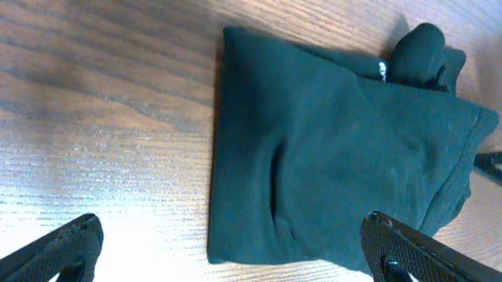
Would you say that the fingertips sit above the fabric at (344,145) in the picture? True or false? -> false
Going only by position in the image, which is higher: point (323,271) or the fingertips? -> the fingertips
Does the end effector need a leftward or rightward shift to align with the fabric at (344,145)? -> right
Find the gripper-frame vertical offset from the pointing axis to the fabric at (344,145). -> down: 0.035 meters
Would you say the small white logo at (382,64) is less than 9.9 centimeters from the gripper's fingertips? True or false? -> false
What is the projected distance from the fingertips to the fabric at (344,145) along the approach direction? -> 0.121 meters
